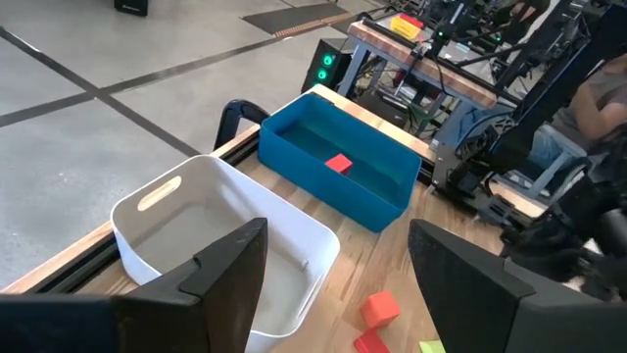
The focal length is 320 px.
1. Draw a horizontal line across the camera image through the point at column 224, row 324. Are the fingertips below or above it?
above
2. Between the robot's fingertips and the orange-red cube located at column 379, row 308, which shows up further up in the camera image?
the robot's fingertips
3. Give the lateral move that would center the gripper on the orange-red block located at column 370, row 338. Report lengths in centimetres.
5.1 centimetres to the right
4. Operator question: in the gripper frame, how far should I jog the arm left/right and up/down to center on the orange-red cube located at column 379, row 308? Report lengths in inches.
2.4 inches to the right, 8.1 inches down
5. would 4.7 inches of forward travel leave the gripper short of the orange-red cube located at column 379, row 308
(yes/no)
yes
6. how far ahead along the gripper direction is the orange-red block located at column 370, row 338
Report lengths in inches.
6.8 inches
